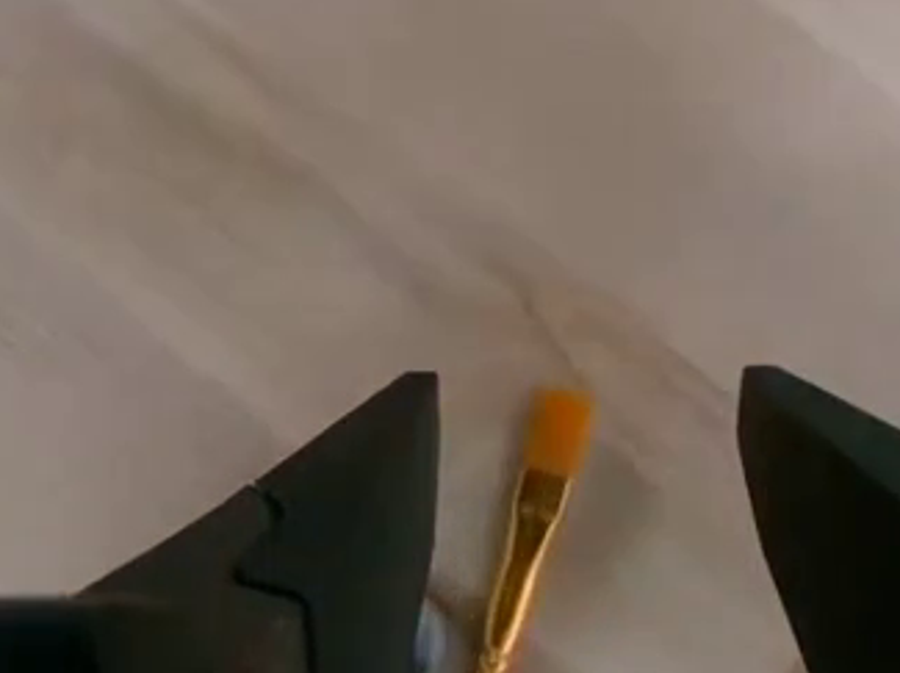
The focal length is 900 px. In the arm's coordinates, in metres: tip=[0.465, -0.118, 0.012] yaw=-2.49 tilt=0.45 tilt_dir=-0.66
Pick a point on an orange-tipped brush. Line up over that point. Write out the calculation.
Orange-tipped brush: pixel (524, 546)
Where the gripper would land: (609, 387)
Gap right in the picture ~ -0.011 m
Gap up in the picture ~ -0.022 m
Picture right, in the arm's axes = (cos(yaw), sin(yaw)) = (cos(-2.49), sin(-2.49)) = (-0.795, -0.606)
Picture up, in the arm's axes = (-sin(yaw), cos(yaw)) = (0.606, -0.795)
Move = gap right * picture right + gap up * picture up = -0.011 * (-0.795, -0.606) + (-0.022) * (0.606, -0.795) = (-0.005, 0.024) m
Goal = tip + move = (0.465, -0.118) + (-0.005, 0.024) = (0.460, -0.094) m
Length of the move = sqrt((-0.005)**2 + 0.024**2) = 0.025 m
Already lined up (within 0.02 m)? 0.025 >= 0.02, so no
